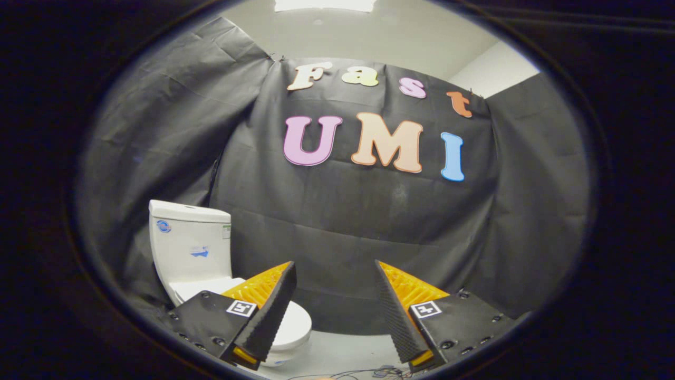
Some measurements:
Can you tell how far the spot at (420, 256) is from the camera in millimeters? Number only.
703
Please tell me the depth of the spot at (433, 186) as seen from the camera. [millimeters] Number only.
726
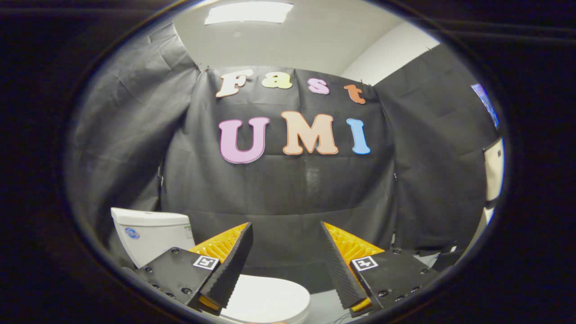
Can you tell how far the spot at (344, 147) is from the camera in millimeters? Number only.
849
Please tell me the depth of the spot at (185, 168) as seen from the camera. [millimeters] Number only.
657
